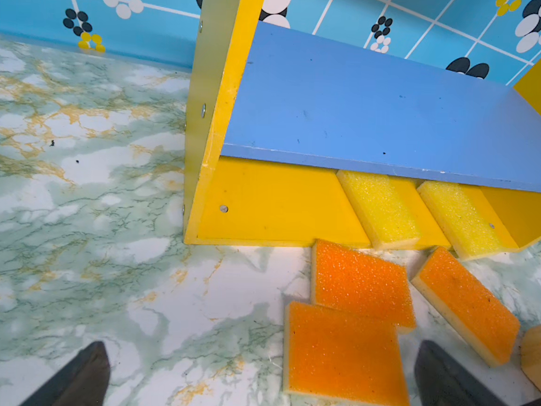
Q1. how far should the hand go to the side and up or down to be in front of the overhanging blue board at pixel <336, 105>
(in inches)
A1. 3 to the right; 0 up

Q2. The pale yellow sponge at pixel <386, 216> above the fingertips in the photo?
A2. yes

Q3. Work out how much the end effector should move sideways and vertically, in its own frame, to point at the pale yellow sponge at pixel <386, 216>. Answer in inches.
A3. 7 to the right; 5 down

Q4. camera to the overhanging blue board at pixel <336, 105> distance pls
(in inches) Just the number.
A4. 12

